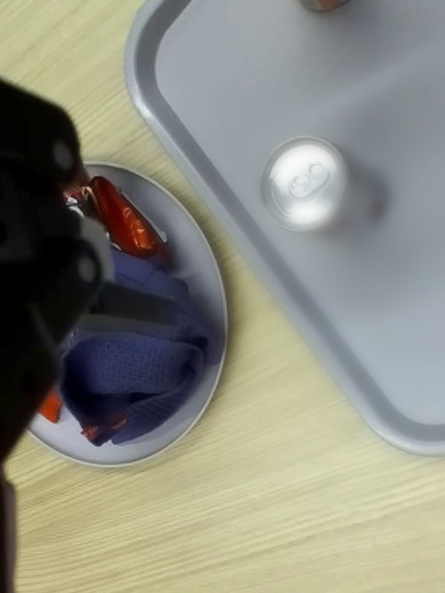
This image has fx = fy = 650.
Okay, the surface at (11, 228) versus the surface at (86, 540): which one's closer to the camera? the surface at (11, 228)
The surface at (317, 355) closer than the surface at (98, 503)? yes
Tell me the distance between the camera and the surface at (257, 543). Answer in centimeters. 52.7 cm
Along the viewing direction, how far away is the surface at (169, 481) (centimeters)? 56.2 cm
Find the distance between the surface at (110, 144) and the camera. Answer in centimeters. 57.2 cm
